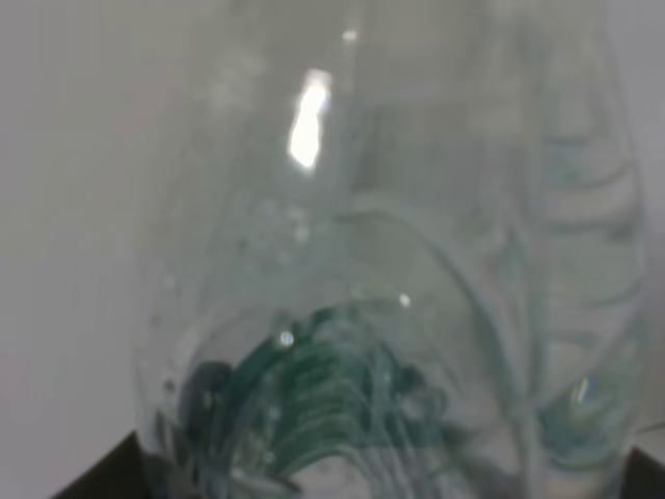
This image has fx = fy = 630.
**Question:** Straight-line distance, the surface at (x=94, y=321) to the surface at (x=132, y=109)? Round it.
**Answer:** 4 in

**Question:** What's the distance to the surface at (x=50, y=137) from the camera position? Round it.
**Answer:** 11 in

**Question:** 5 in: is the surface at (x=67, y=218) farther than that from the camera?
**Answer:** yes

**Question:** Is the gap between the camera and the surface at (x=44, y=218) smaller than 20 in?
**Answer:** yes

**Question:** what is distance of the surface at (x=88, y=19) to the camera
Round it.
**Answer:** 11 in

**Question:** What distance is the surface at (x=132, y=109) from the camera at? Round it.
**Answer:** 11 in

